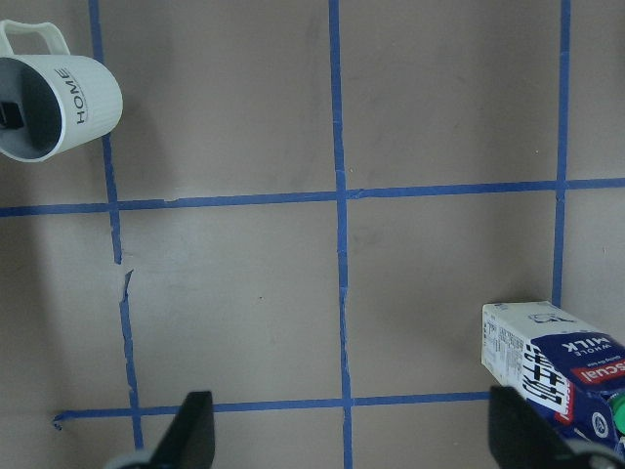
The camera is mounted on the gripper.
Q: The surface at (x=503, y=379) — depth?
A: 18.1 in
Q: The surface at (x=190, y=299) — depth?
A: 19.8 in
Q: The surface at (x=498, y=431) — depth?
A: 5.4 in
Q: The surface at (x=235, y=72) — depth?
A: 18.4 in
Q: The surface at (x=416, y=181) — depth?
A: 19.1 in
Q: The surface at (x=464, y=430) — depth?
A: 20.9 in
